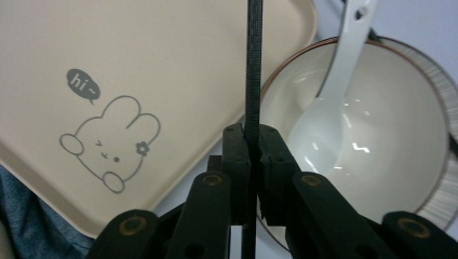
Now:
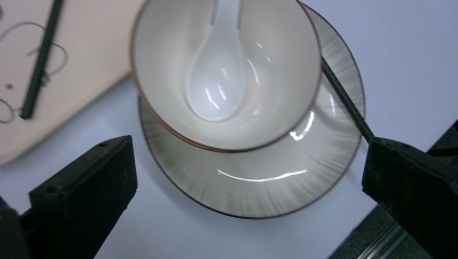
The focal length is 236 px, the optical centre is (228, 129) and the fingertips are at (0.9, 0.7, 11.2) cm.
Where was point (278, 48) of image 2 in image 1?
[381, 105]
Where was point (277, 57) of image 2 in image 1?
[378, 112]
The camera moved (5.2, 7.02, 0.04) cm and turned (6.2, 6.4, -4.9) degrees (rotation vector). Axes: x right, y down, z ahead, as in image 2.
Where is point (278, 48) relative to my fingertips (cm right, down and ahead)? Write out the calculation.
In image 1: (381, 105)
Lens distortion: small
Corrected for the turn = (381, 105) rotated by (-6.2, -6.4, 4.9) degrees = (346, 143)
Disparity in y = 143 - 48 = 95 px
Pixels from centre = 143 - 129 = 14 px
Depth = (focal length · move down - pixels from centre · move ahead) / disparity = (236 · 7.02 - 14 · 0.04) / 95 = (1656.72 - 0.56) / 95 = 1656.16 / 95 = 17.4 cm
Right of the camera = (x - centre x) · depth / focal length = (278 - 228) · 17.4 / 236 = 3.7 cm
Down from the camera = (y - centre y) · depth / focal length = (48 - 129) · 17.4 / 236 = -6.0 cm
From the fingertips = (right, down, depth) - fingertips = (3.7, -6.0, 17.4) - (0.9, 0.7, 11.2) = (2.8, -6.7, 6.2) cm
Would the fingertips close on that exact spot? no
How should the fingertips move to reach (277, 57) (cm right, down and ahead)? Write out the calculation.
In image 1: (378, 112)
Lens distortion: small
Corrected for the turn = (378, 112) rotated by (-6.2, -6.4, 4.9) degrees = (343, 149)
Disparity in y = 149 - 57 = 92 px
Pixels from centre = 149 - 129 = 20 px
Depth = (focal length · move down - pixels from centre · move ahead) / disparity = (236 · 7.02 - 20 · 0.04) / 92 = (1656.72 - 0.8) / 92 = 1655.92 / 92 = 18.0 cm
Right of the camera = (x - centre x) · depth / focal length = (277 - 228) · 18.0 / 236 = 3.7 cm
Down from the camera = (y - centre y) · depth / focal length = (57 - 129) · 18.0 / 236 = -5.5 cm
From the fingertips = (right, down, depth) - fingertips = (3.7, -5.5, 18.0) - (0.9, 0.7, 11.2) = (2.8, -6.2, 6.8) cm
Would the fingertips close on that exact spot? no
